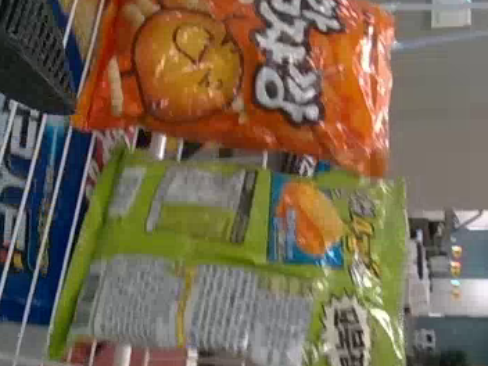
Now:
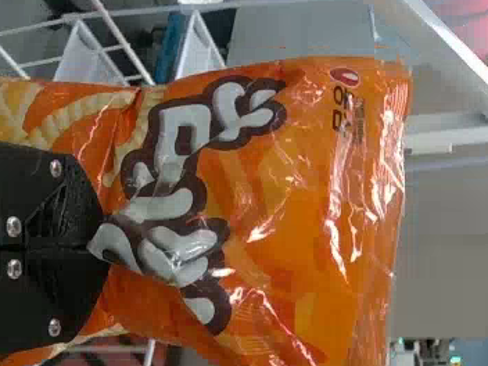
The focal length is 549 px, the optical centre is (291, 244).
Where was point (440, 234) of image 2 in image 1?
[454, 108]
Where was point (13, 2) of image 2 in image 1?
out of view
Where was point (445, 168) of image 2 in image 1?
[463, 44]
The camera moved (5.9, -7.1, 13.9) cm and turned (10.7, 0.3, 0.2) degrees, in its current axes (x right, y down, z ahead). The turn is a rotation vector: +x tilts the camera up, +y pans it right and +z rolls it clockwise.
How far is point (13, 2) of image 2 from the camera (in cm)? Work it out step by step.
Match in image 1: out of view, so can't triangulate
Depth by eye ~ 163.3 cm
